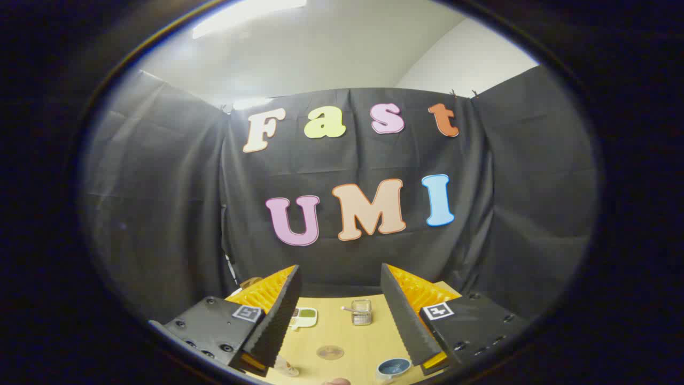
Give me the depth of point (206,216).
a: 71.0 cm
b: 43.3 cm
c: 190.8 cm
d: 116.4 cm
a

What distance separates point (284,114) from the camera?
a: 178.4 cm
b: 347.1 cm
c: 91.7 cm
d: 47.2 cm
c

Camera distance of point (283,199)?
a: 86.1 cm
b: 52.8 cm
a

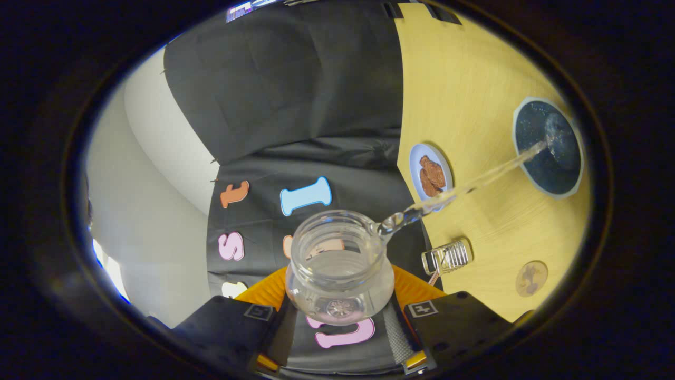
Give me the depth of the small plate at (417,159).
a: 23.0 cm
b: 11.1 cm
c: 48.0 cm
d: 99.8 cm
c

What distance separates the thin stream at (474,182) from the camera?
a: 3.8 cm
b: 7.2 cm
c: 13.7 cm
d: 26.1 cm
d

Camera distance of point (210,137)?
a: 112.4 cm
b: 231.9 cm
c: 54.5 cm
a

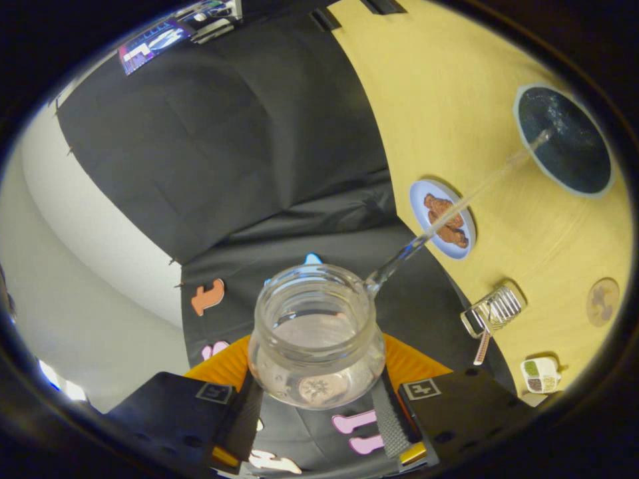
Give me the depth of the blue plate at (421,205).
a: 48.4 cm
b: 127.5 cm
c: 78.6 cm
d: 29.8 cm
a

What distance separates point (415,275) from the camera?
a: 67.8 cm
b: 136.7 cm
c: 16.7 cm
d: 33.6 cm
a

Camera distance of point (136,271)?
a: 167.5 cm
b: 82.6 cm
a

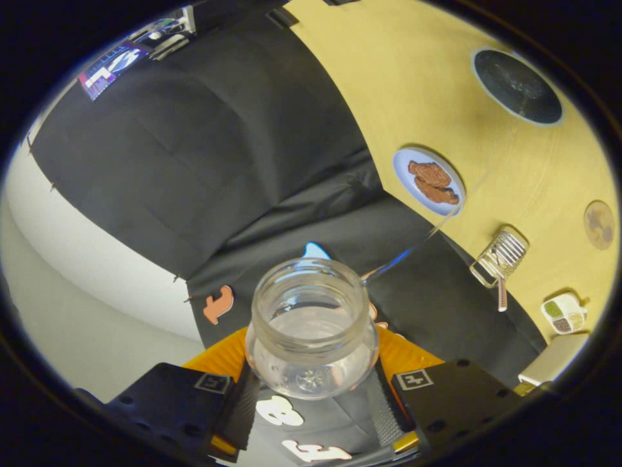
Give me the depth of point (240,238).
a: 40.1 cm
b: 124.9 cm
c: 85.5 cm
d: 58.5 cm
b

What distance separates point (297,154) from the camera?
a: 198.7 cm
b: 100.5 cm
b

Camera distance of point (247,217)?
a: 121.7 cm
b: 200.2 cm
a

